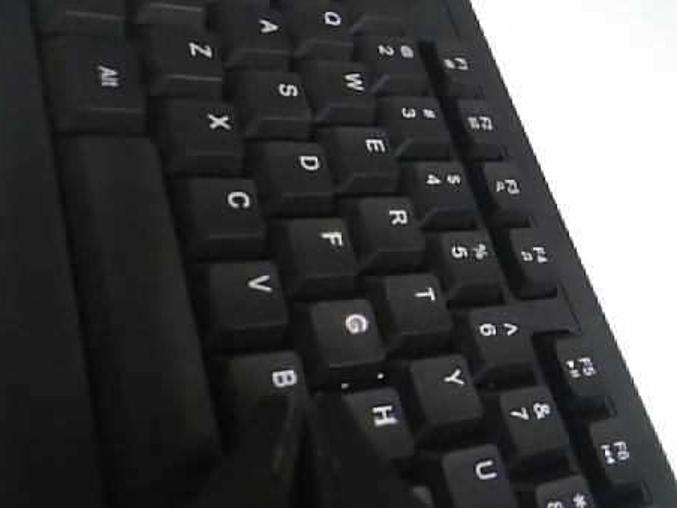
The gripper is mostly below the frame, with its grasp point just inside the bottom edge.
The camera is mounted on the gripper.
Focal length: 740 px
**Tell me whether the jaws would still fall short of the key at (95, 93) once pushed 2 centimeters along their axis. Reply YES or NO.**
YES

**Tell me whether the jaws would still fall short of the keyboard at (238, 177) once pushed 8.5 centimeters along their axis. Reply YES or NO.**
NO

**Sideways, where's the key at (95, 93) compared to the fingertips? Roughly is fine.**
4 centimeters to the left.

**How far above or below the gripper's pointing line does the key at (95, 93) sit in the in-hand camera? Roughly is fine.**
Should be 6 centimeters up.

**To point my fingers straight at the keyboard, up or down in my image?**
Head up to aim at the keyboard.

